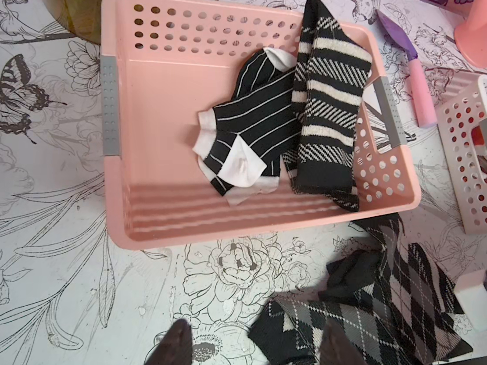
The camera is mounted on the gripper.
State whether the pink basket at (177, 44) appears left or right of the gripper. left
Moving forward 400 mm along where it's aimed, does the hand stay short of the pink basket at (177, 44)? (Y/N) N
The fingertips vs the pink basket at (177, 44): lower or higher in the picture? lower
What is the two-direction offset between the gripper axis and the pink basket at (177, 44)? left 87 mm and up 57 mm
